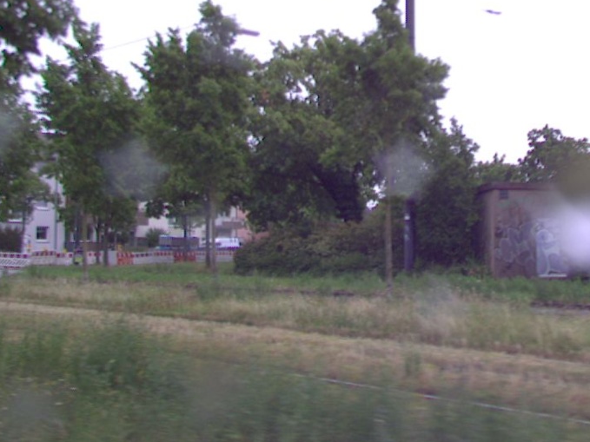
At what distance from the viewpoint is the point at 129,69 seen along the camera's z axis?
21.6 m

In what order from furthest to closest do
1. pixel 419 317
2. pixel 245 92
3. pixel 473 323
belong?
pixel 245 92 → pixel 419 317 → pixel 473 323

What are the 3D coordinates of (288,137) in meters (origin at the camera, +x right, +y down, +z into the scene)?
(-0.18, -3.25, 35.34)

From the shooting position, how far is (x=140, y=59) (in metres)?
21.8

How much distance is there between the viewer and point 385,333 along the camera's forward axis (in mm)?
14546

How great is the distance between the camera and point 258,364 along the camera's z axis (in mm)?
11615

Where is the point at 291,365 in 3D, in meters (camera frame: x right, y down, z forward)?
(-0.02, 1.77, 11.15)

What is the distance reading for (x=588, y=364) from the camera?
36.3 feet

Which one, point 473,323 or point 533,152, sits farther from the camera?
point 533,152

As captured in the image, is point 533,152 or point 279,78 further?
point 533,152

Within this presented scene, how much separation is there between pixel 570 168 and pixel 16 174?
122 ft

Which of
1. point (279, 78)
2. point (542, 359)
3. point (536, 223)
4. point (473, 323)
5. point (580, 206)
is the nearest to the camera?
point (542, 359)

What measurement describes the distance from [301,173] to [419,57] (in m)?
20.8

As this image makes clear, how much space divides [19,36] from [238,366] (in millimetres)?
4825

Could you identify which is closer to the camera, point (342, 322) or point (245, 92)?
point (342, 322)

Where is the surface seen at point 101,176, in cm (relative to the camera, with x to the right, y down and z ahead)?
(-535, -121, 2582)

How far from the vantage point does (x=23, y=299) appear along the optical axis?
25.1 metres

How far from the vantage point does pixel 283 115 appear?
36.1m

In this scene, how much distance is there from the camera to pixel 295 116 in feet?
127

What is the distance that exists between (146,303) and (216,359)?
919 cm

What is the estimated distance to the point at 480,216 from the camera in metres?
30.8

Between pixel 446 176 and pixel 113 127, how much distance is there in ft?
35.5

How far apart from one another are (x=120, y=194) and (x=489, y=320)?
49.3 feet
